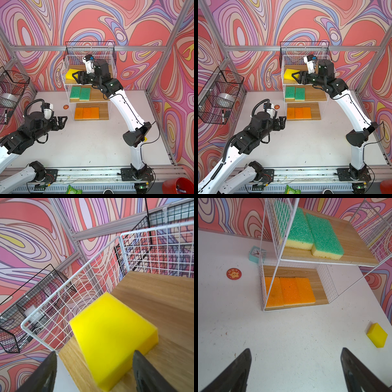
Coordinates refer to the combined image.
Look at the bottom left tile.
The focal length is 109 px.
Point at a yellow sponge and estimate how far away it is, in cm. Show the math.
Location: (108, 332)
Opposite edges: (85, 360), (135, 311)
Size in the image = √((135 − 85)² + (360 − 311)²) = 70 px
Physical size ≈ 7.0 cm
Depth = focal length × physical size / size in the image = 109 × 7.0 / 70 = 10.9 cm
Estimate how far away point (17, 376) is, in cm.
61.8
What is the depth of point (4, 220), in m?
0.444
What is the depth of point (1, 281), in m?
0.482
